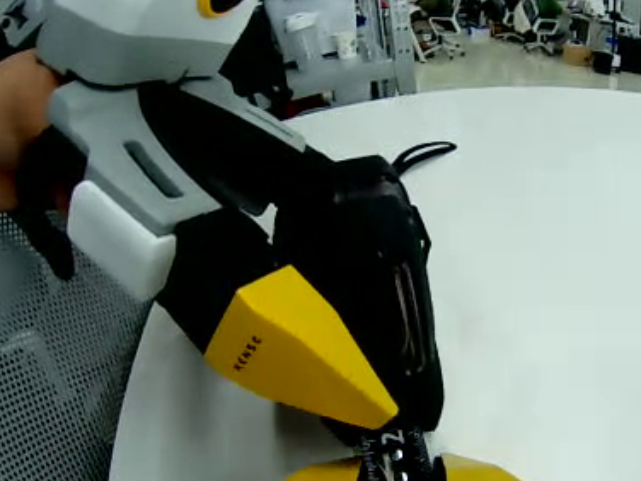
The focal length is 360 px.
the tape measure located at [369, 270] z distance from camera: 4 in
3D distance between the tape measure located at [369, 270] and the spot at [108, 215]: 3 in
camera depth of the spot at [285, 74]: 37 in
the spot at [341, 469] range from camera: 3 in
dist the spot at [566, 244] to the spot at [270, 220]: 8 in
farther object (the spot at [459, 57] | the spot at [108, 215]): the spot at [459, 57]
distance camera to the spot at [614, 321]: 5 in
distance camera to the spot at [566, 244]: 7 in
